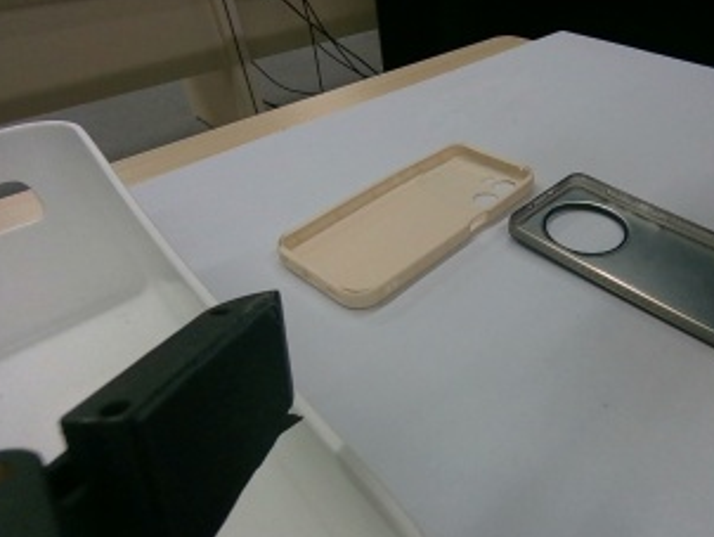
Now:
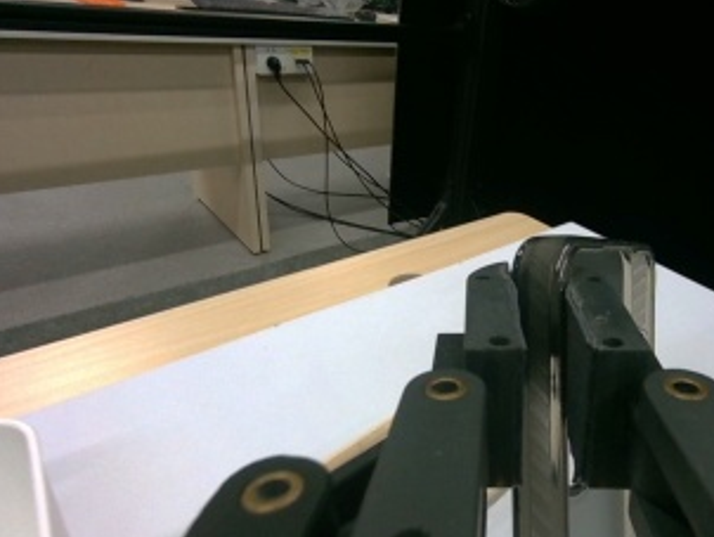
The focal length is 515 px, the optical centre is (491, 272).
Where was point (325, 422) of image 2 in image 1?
[338, 184]
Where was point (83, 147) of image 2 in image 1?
[71, 64]
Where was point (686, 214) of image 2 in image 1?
[686, 39]
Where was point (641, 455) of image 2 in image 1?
on the gripper
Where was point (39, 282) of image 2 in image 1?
hidden
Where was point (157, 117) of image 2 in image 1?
[134, 22]
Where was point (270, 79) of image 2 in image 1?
out of view
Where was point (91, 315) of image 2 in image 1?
hidden
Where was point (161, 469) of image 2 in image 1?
[202, 223]
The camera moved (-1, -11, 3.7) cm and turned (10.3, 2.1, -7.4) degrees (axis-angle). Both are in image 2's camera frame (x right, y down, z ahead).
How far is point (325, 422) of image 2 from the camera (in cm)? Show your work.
In image 1: (338, 184)
Lens distortion: small
Corrected for the turn = (338, 184) rotated by (-10.3, -2.1, 7.4) degrees = (327, 257)
Parallax in y = 257 − 422 = -165 px
Pixels from centre = 257 − 272 = -15 px
Depth = (focal length × move down − pixels from centre × move ahead) ÷ parallax = (515 × (-11) − (-15) × 3.7) ÷ (-165) = (-5665 − (-55.5)) ÷ (-165) = -5609.5 ÷ (-165) = 34.0 cm
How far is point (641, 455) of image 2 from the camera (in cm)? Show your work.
In image 1: it moves with the camera, so can't triangulate
Depth ≈ 7.5 cm
